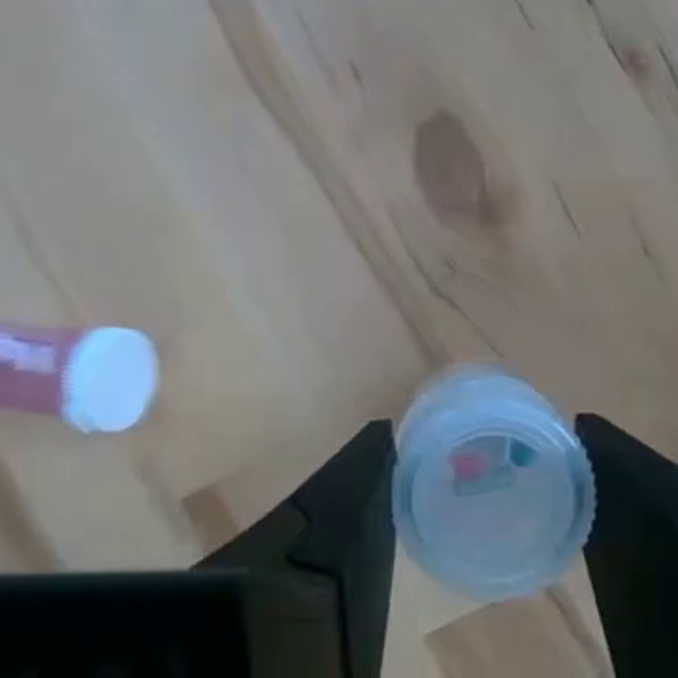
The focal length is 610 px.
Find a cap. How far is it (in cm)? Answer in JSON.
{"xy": [110, 373], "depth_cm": 15.6}
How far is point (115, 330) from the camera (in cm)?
15.7
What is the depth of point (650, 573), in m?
0.071
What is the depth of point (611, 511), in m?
0.082
